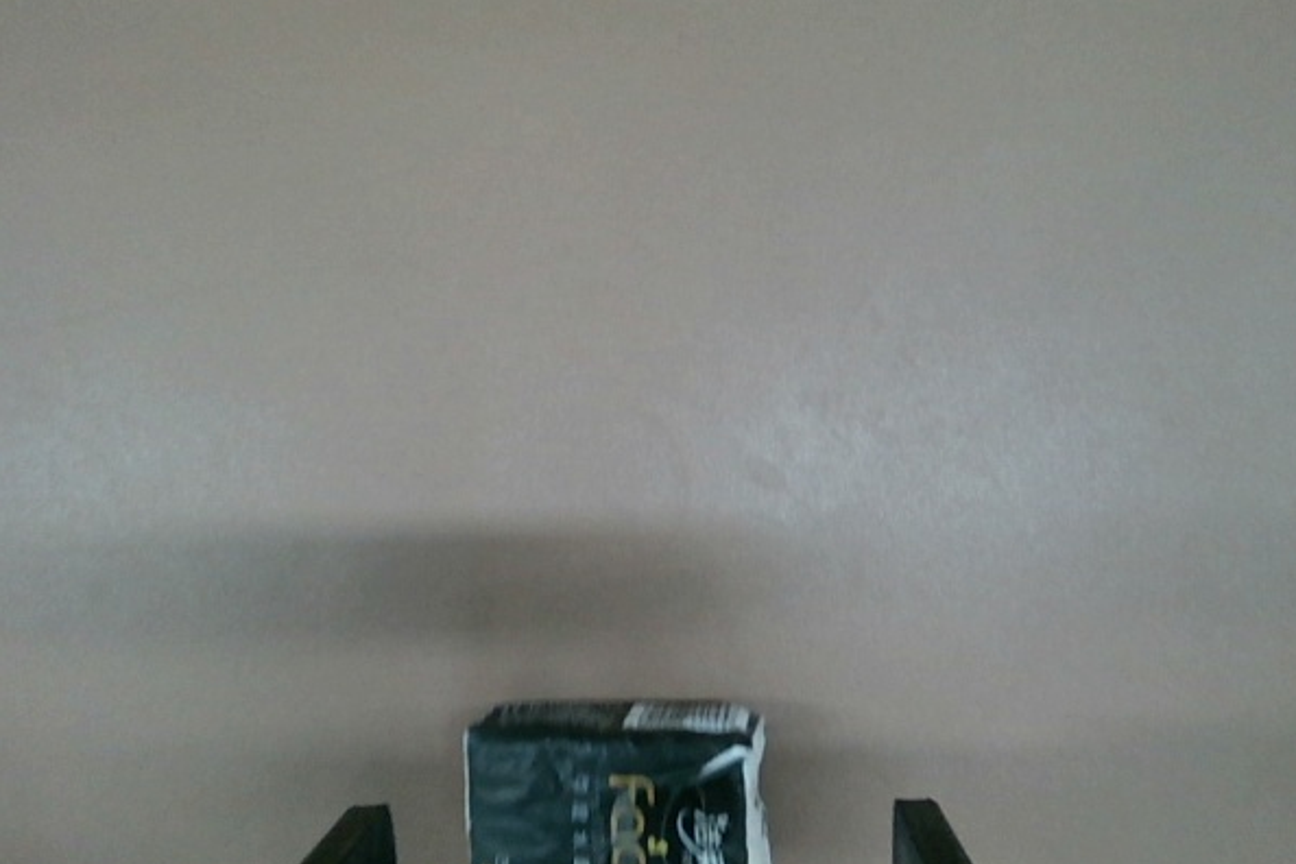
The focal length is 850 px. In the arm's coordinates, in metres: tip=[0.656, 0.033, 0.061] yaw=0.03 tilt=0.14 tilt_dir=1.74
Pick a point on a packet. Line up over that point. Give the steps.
Packet: at (614, 847)
Going straight down, the gripper lands at: (657, 770)
Offset right in the picture ≈ -0.011 m
Offset up in the picture ≈ -0.019 m
Picture right, in the arm's axes = (cos(yaw), sin(yaw)) = (cos(0.03), sin(0.03)) = (1.000, 0.030)
Picture up, in the arm's axes = (-sin(yaw), cos(yaw)) = (-0.030, 1.000)
Move = offset right × picture right + offset up × picture up = -0.011 × (1.000, 0.030) + (-0.019) × (-0.030, 1.000) = (-0.010, -0.019) m
New position = tip + move = (0.656, 0.033) + (-0.010, -0.019) = (0.646, 0.014) m
Length of the move = √((-0.010)² + (-0.019)²) = 0.021 m
Lined up before the move (within 0.02 m)? 0.021 ≥ 0.02, so no
